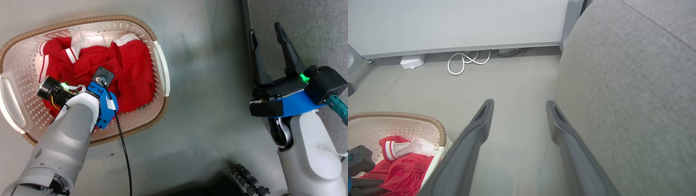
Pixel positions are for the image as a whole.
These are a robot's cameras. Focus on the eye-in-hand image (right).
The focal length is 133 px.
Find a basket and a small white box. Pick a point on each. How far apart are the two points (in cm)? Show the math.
Basket: at (429, 119), depth ≈ 26.1 cm
Small white box: at (411, 61), depth ≈ 60.5 cm
Offset in the image plane ≈ 39.1 cm
Depth offset = 60.5 - 26.1 = 34.4 cm
Total distance = √(offset in the image plane² + depth offset²) = √(39.1² + 34.4²) = 52.1 cm
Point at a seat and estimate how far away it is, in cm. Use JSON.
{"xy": [633, 82], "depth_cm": 10.7}
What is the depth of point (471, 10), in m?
0.456
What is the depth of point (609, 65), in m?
0.135
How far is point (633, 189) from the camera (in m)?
0.093
